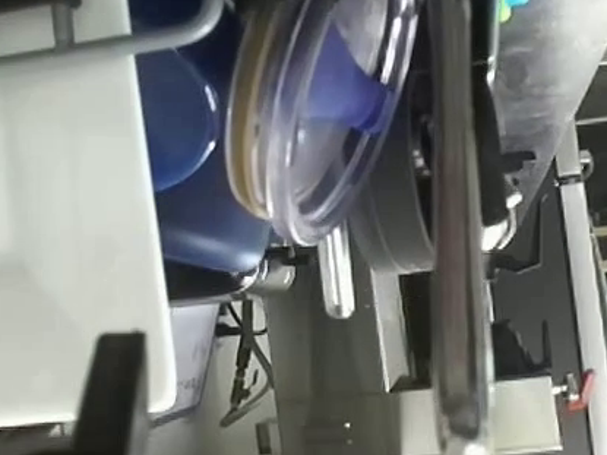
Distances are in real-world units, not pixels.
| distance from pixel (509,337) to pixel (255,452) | 48.4cm |
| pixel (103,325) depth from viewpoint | 24.4cm |
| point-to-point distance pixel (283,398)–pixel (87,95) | 158.5cm |
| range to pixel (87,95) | 24.3cm |
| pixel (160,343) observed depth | 24.3cm |
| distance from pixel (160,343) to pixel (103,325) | 1.4cm |
